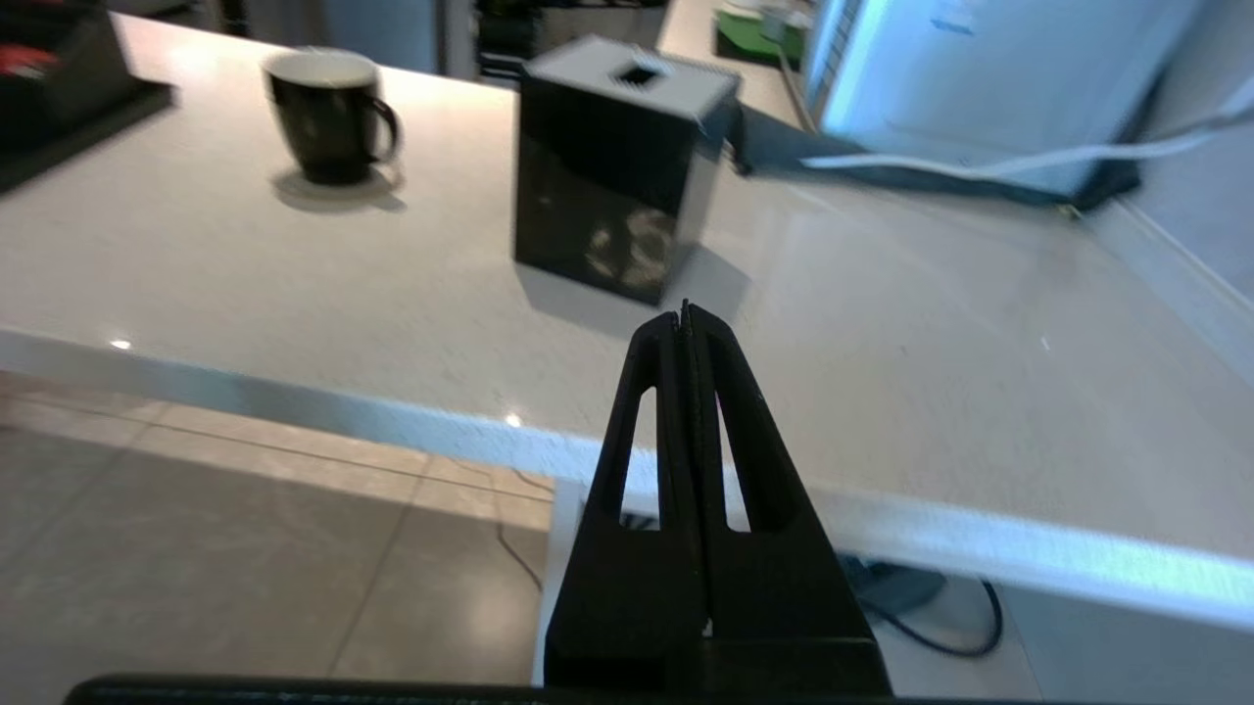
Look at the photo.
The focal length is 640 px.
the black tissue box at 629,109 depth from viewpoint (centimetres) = 38.7
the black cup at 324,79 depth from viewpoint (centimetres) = 51.7
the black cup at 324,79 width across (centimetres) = 7.9
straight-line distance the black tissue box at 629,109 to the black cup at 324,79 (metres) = 0.293
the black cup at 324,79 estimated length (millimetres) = 113
